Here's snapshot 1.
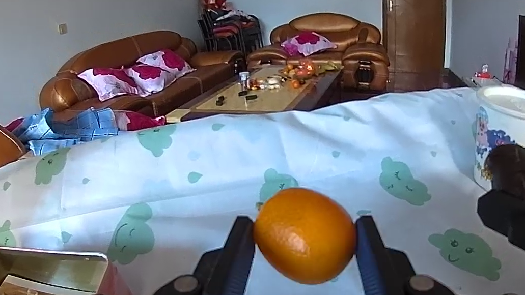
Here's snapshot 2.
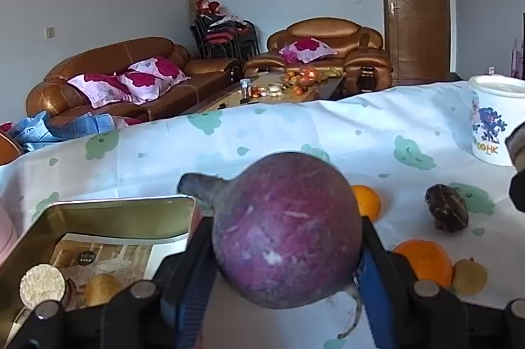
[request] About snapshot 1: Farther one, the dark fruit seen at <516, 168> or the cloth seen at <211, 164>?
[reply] The cloth
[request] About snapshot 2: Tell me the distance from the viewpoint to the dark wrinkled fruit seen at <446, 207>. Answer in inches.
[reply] Around 9.7 in
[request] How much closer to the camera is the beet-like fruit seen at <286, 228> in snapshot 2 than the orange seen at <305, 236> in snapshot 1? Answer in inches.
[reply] 0.8 in
